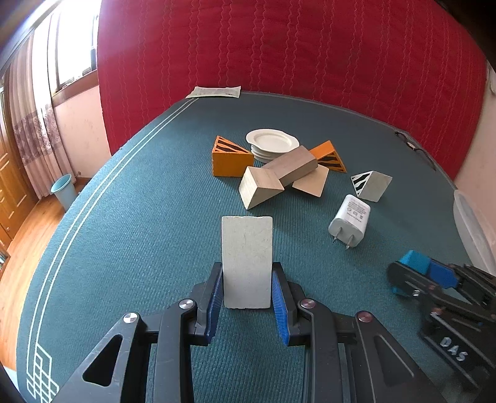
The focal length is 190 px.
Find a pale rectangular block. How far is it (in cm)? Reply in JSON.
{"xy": [247, 237], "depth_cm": 10.9}
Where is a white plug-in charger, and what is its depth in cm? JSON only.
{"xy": [348, 224], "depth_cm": 14.1}
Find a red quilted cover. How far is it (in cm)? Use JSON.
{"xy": [357, 70], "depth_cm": 39.4}
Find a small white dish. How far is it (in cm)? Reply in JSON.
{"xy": [271, 140], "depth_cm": 22.8}
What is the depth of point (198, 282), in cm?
12.5
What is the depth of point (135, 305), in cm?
10.7
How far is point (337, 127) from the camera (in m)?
0.349
